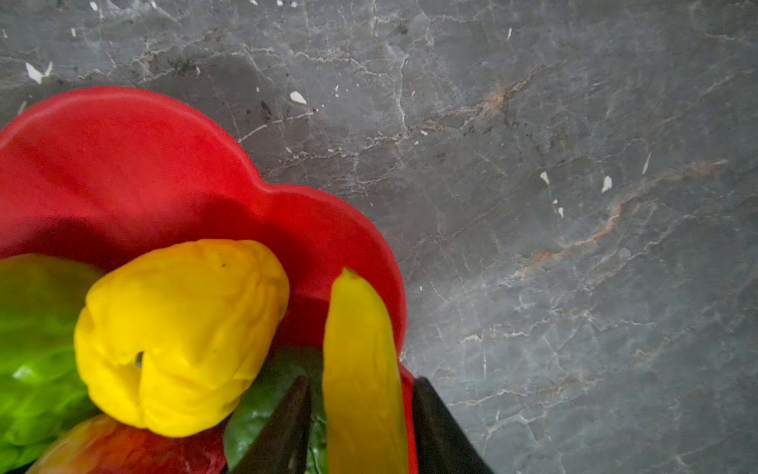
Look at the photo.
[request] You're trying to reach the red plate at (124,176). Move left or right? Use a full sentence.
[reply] In the photo, the red plate at (124,176) is found to the left of the gripper.
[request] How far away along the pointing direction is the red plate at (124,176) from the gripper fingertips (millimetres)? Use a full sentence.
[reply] In the gripper's forward direction, the gap from the tips to the red plate at (124,176) measures 51 mm.
